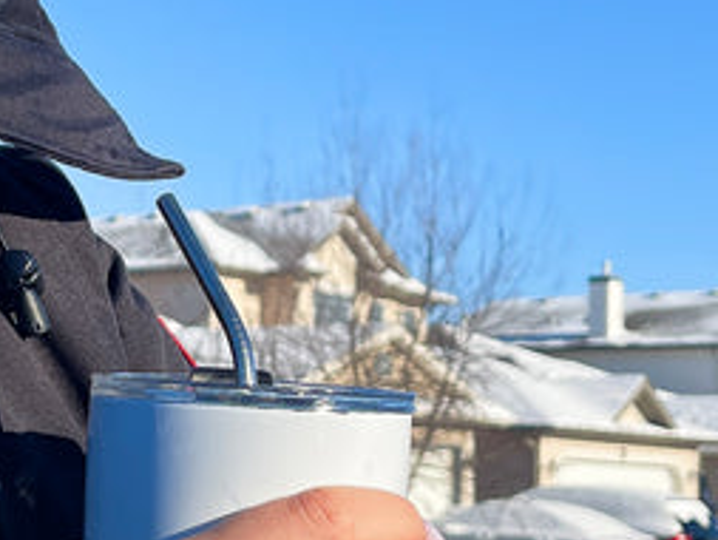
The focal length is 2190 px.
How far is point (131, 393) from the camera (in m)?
0.560
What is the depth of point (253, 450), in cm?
53.5
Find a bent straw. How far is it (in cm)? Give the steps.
Position in the image: (211, 291)
Opposite edges: (166, 194), (253, 387)
Span in the image = sqrt((253 - 166)^2 + (387 - 194)^2) = 212 px
True span ≈ 5.8 cm
Distance = focal length * true span / span in the image = 2190 * 5.8 / 212 = 59.9 cm
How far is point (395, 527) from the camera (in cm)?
52.5
